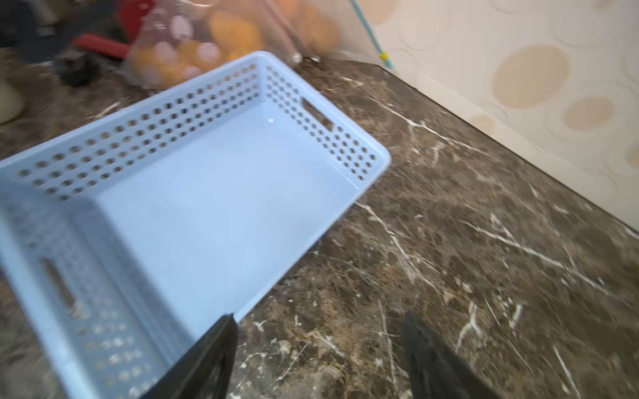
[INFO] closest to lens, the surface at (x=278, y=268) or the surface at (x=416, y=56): surface at (x=278, y=268)
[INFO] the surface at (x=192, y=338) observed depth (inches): 9.3
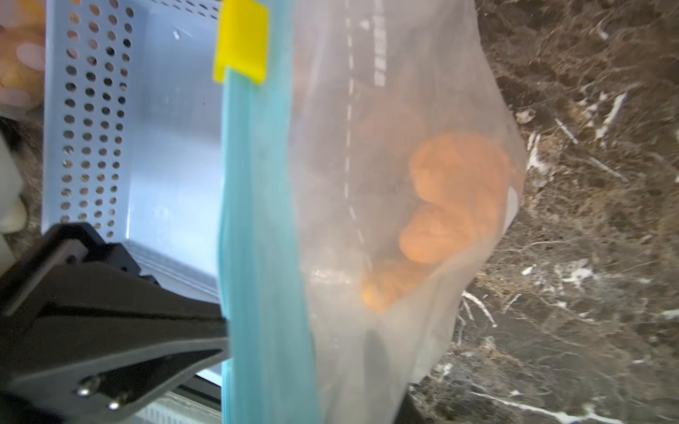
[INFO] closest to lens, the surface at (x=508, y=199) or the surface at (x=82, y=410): surface at (x=82, y=410)
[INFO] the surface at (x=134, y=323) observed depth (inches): 3.8
